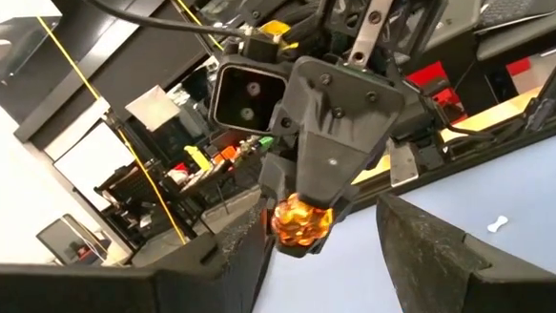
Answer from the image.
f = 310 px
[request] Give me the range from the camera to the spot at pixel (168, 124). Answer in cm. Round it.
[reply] 364 cm.
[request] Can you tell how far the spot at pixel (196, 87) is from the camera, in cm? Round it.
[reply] 361 cm.
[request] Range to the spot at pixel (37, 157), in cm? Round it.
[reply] 406 cm.
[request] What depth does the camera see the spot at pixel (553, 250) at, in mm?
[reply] 306 mm.
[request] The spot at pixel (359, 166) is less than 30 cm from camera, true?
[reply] Yes.
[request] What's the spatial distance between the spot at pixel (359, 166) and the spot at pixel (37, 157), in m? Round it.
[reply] 5.04 m.
